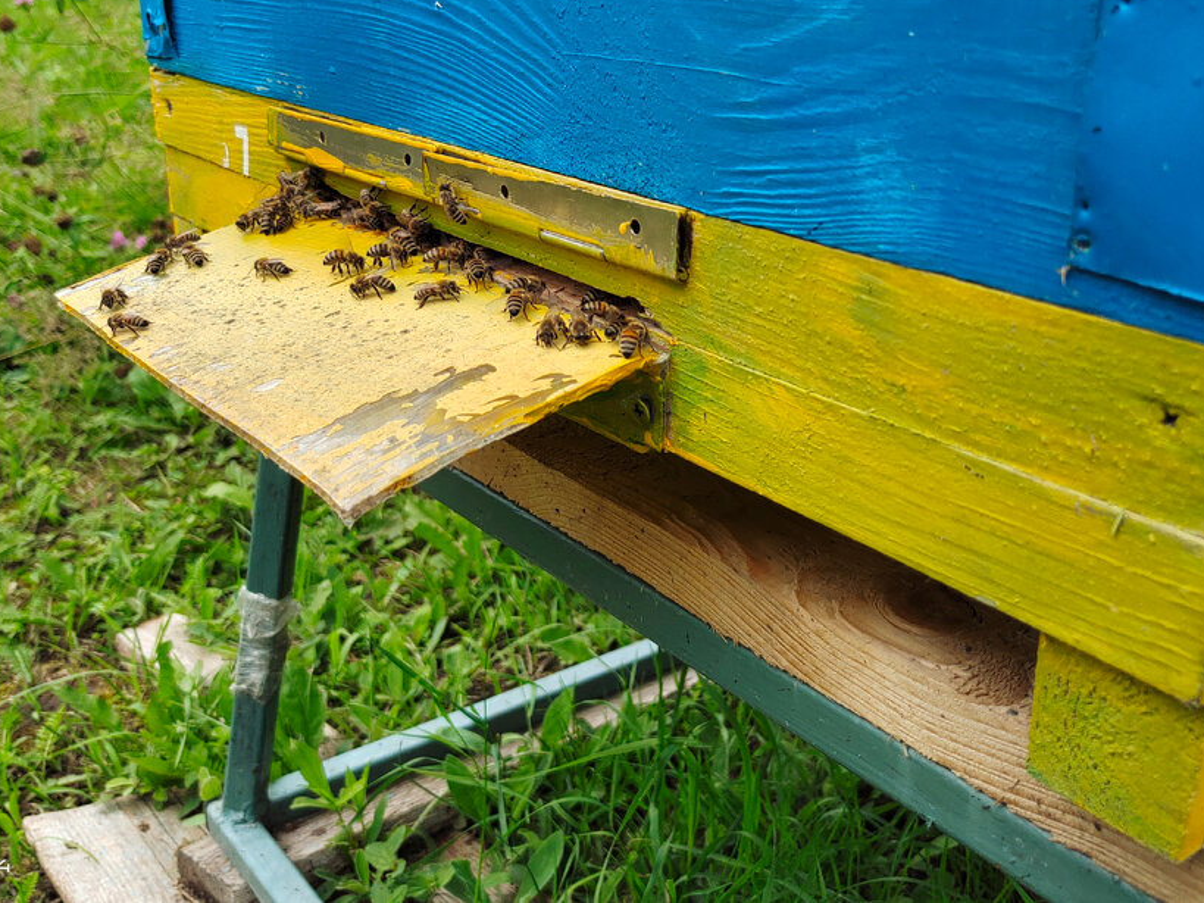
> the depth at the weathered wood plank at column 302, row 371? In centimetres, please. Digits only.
58.7
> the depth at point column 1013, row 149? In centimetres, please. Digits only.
44.6
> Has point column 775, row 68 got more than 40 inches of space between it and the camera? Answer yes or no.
No.
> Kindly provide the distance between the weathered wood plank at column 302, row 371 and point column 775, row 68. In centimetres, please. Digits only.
20.4
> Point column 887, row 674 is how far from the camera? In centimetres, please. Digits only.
54.7
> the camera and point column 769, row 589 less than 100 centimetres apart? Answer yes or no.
Yes.
